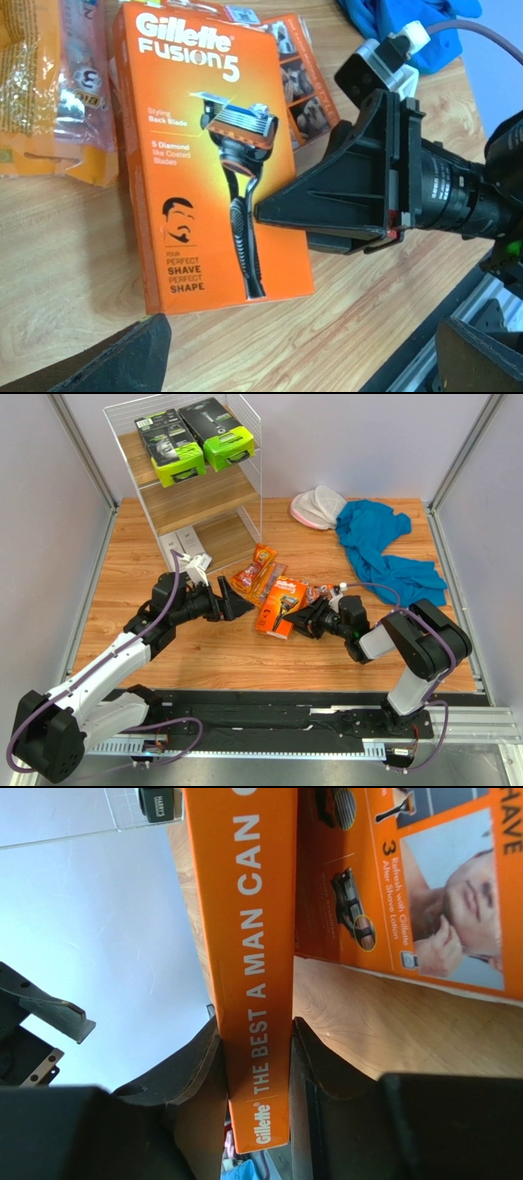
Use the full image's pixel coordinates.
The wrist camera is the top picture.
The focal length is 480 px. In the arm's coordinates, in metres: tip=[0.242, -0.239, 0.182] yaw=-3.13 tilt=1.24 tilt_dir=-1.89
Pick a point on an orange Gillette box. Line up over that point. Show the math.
Orange Gillette box: pixel (215, 163)
Spot straight below the gripper: (93, 350)
Gap right in the image: about 0.040 m
Gap up in the image: about 0.112 m
Image right, in the arm's axes = (cos(yaw), sin(yaw)) = (cos(-3.13), sin(-3.13)) = (-1.000, -0.012)
Image up, in the arm's axes = (-sin(yaw), cos(yaw)) = (0.012, -1.000)
Move = gap right * image right + gap up * image up = 0.040 * (-1.000, -0.012) + 0.112 * (0.012, -1.000) = (-0.039, -0.112) m
New position = tip + move = (0.242, -0.239) + (-0.039, -0.112) = (0.203, -0.351) m
Distance to move = sqrt((-0.039)^2 + (-0.112)^2) = 0.119 m
Lined up already (within 0.02 m)? 0.119 >= 0.02, so no
